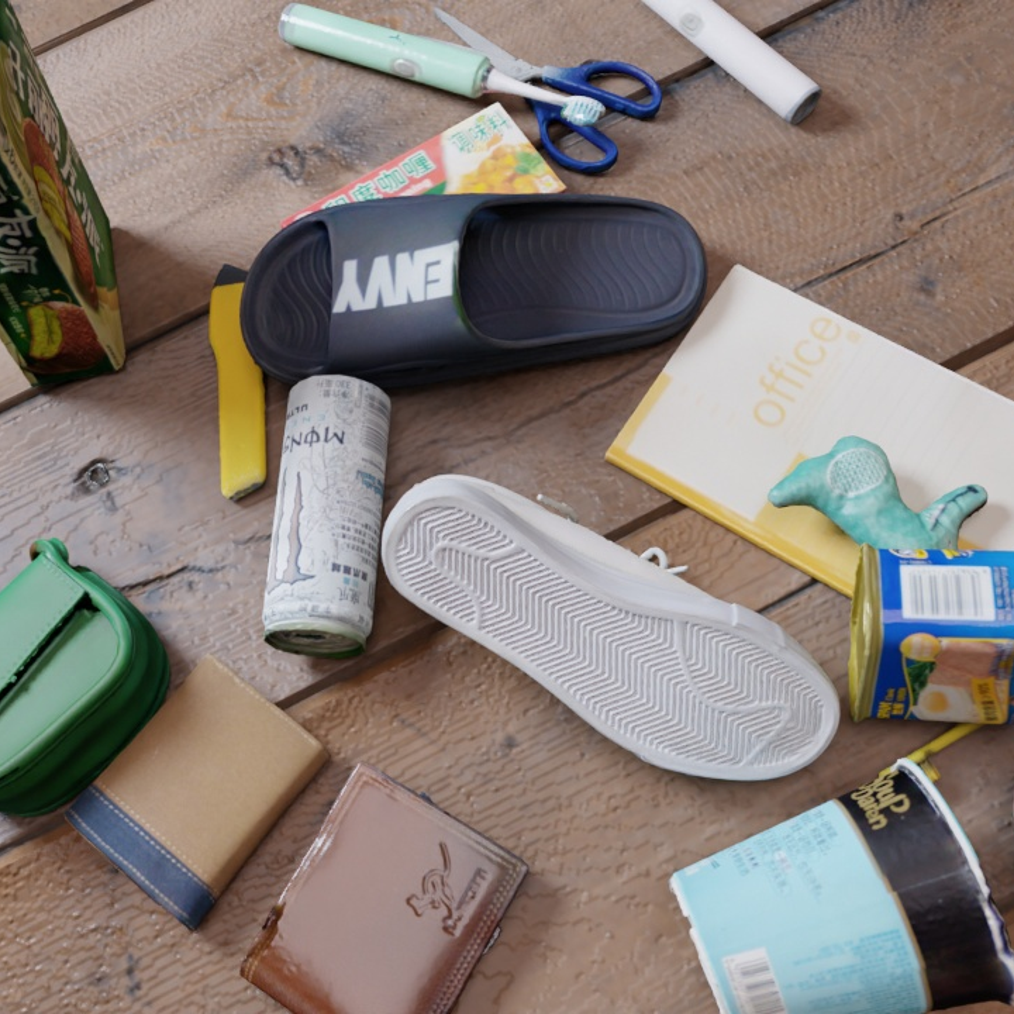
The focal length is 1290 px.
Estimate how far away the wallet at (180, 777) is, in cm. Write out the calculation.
Edge pixels: (270, 701), (129, 878)
Real size across the view ~ 11.7 cm
Size in pixels = sqrt((270 - 129)**2 + (878 - 701)**2) = 226 px
Distance from the camera = focal length * real size / size in pixels = 1290 * 11.7 / 226 = 66.8 cm
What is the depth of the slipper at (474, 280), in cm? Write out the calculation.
Edge pixels: (241, 300), (706, 277)
Real size across the view ~ 25.6 cm
Size in pixels = sqrt((706 - 241)**2 + (300 - 277)**2) = 466 px
Distance from the camera = focal length * real size / size in pixels = 1290 * 25.6 / 466 = 70.9 cm
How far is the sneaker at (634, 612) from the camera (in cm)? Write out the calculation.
Edge pixels: (384, 523), (830, 745)
Real size across the view ~ 25.3 cm
Size in pixels = sqrt((830 - 384)**2 + (745 - 523)**2) = 498 px
Distance from the camera = focal length * real size / size in pixels = 1290 * 25.3 / 498 = 65.5 cm
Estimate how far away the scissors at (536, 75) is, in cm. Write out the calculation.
Edge pixels: (442, 20), (660, 85)
Real size across the view ~ 14.3 cm
Size in pixels = sqrt((660 - 442)**2 + (85 - 20)**2) = 227 px
Distance from the camera = focal length * real size / size in pixels = 1290 * 14.3 / 227 = 81.3 cm
